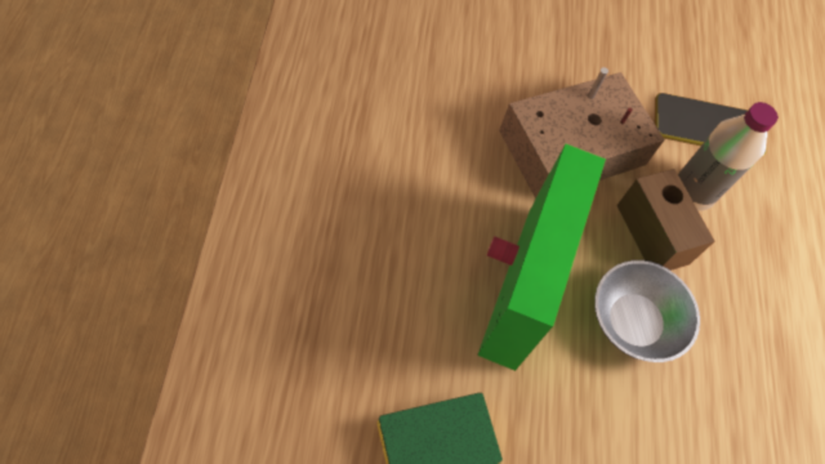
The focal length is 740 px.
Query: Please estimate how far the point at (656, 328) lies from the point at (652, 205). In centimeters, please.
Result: 13.5 centimeters
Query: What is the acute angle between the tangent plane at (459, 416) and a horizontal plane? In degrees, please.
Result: 0 degrees
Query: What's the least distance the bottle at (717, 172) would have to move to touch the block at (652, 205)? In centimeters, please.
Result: 2.8 centimeters
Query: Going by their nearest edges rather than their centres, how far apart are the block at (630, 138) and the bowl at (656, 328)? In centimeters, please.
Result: 11.6 centimeters
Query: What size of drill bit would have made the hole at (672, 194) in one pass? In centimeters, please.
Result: 2.5 centimeters
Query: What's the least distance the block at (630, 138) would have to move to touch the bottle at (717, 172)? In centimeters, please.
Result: 3.7 centimeters
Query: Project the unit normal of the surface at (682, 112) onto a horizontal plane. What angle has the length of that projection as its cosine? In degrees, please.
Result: 90 degrees
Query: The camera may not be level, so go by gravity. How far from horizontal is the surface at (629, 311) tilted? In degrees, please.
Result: 0 degrees
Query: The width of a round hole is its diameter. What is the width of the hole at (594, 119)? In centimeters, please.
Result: 1.7 centimeters
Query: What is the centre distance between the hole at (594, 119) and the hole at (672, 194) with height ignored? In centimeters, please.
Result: 12.6 centimeters
